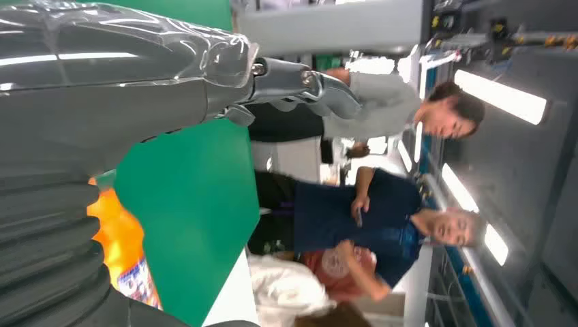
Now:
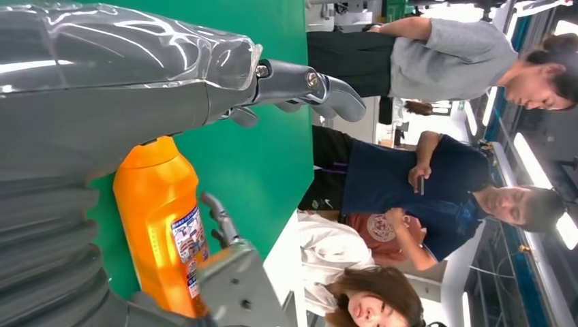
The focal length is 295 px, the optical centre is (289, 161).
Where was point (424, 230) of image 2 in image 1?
[374, 260]
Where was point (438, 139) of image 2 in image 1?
[373, 172]
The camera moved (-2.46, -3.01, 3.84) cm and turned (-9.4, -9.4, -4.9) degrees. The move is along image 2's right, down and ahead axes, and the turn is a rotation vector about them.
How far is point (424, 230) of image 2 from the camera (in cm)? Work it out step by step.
In image 1: (374, 260)
Lens distortion: small
Without the rotation = (374, 260) rotated by (9.4, 9.4, 4.9) degrees = (417, 222)
Disparity in y = 222 - 230 = -8 px, too small to triangulate
Depth ≈ 141.0 cm
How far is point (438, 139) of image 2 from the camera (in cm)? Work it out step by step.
In image 1: (373, 172)
Lens distortion: small
Without the rotation = (373, 172) rotated by (9.4, 9.4, 4.9) degrees = (430, 132)
Disparity in x = 430 - 438 = -8 px, too small to triangulate
Depth ≈ 135.0 cm
